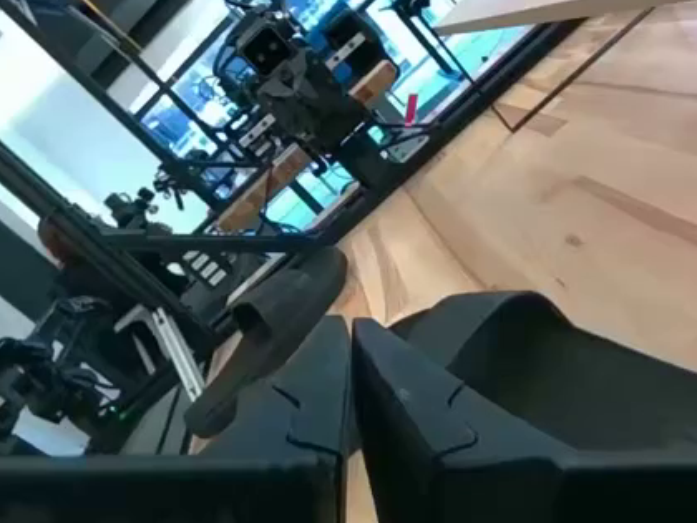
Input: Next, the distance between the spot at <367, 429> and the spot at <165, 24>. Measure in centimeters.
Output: 480.7 centimeters
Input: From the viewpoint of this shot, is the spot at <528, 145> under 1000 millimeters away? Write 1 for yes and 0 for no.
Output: 1
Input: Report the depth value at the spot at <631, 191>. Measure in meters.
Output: 0.394 meters
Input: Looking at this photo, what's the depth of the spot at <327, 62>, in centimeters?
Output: 59.2 centimeters
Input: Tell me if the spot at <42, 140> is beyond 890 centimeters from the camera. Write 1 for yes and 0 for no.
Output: 0
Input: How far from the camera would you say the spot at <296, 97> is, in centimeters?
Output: 57.6 centimeters
